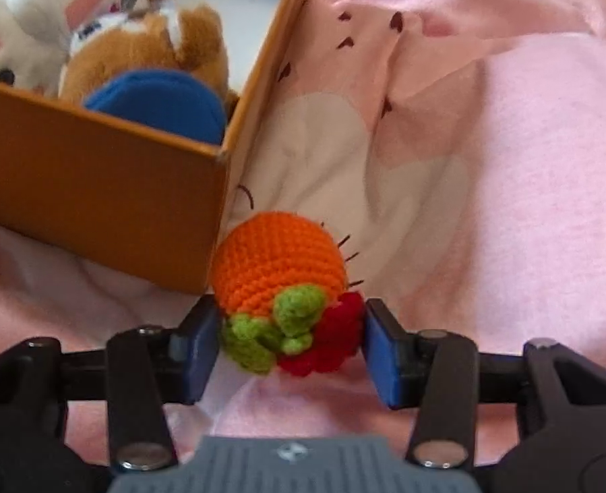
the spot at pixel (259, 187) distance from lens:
24 centimetres
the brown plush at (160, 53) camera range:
15 centimetres
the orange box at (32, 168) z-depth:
15 centimetres
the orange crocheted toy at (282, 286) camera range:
14 centimetres
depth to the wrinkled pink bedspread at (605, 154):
16 centimetres
